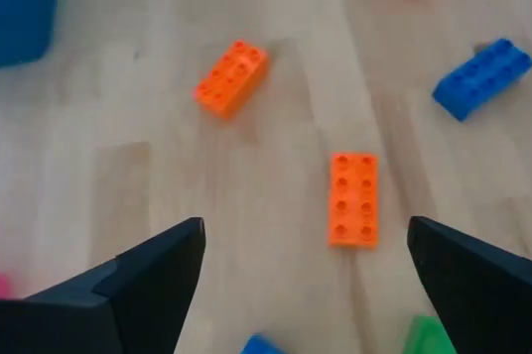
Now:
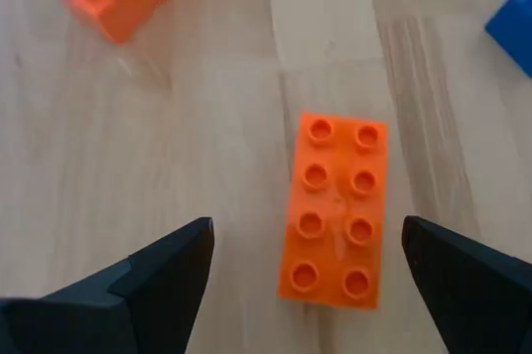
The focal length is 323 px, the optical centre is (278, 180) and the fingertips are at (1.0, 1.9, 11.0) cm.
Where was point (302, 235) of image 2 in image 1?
[337, 211]
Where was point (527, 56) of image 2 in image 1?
[456, 110]
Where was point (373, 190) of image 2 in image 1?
[371, 188]
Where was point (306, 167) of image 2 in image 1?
[336, 180]
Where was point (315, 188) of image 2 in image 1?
[342, 189]
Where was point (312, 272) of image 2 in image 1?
[344, 228]
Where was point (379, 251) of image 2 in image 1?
[377, 217]
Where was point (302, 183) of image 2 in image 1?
[335, 188]
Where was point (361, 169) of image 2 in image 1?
[364, 178]
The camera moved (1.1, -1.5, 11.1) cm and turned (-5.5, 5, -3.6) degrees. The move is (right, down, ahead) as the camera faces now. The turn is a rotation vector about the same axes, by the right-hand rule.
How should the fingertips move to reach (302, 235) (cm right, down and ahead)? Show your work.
In image 1: (337, 211)
Lens distortion: small
Without the rotation = (337, 211) rotated by (5.5, -5, 3.6) degrees = (307, 182)
Disparity in y = 182 - 235 = -53 px
Pixels from centre = 182 - 180 = 2 px
Depth = (focal length · move down - pixels from centre · move ahead) / disparity = (323 · (-1.5) - 2 · 11.1) / (-53) = (-484.5 - 22.2) / (-53) = -506.7 / (-53) = 9.6 cm
Right of the camera = (x - centre x) · depth / focal length = (302 - 278) · 9.6 / 323 = 0.7 cm
Down from the camera = (y - centre y) · depth / focal length = (235 - 180) · 9.6 / 323 = 1.6 cm
Offset = (right, down, depth) - fingertips = (0.7, 1.6, 9.6) - (1.0, 1.9, 11.0) = (-0.3, -0.3, -1.4) cm
Would closing now pinch that exact spot? yes
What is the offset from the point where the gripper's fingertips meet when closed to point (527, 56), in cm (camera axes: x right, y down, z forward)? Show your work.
In image 1: (456, 110)
Lens distortion: small
Without the rotation = (456, 110) rotated by (5.5, -5, 3.6) degrees = (429, 91)
Disparity in x = 429 - 527 = -98 px
Pixels from centre = 429 - 278 = 151 px
Depth = (focal length · move right - pixels from centre · move ahead) / disparity = (323 · 1.1 - 151 · 11.1) / (-98) = (355.3 - 1676.1) / (-98) = -1320.8 / (-98) = 13.5 cm
Right of the camera ≈ 10.6 cm
Down from the camera ≈ -5.3 cm
Offset = (right, down, depth) - fingertips = (10.6, -5.3, 13.5) - (1.0, 1.9, 11.0) = (9.6, -7.2, 2.5) cm
Would closing now pinch that exact spot? no
